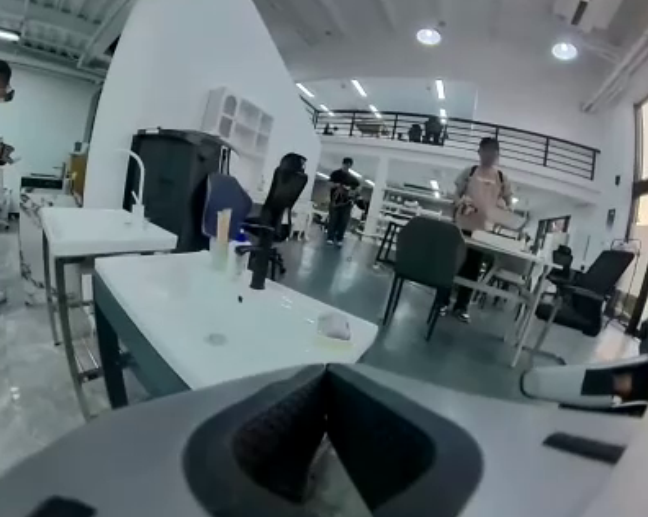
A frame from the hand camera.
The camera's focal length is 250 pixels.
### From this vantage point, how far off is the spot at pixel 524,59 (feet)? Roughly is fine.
Looks like 12 ft.

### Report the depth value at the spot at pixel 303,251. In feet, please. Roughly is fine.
Roughly 11 ft.

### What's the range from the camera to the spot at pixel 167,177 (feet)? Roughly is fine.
Close to 4 ft.

